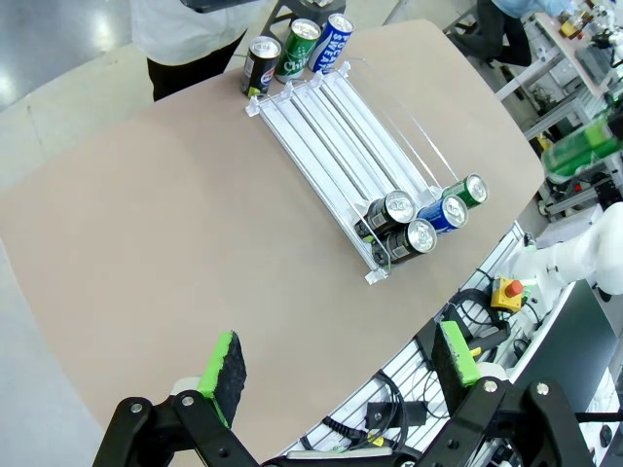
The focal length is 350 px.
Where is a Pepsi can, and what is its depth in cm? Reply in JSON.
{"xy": [446, 214], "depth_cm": 50.1}
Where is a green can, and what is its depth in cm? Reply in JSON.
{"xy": [472, 190], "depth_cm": 53.2}
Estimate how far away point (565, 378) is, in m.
0.798
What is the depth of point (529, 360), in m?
0.771
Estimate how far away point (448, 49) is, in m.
0.866
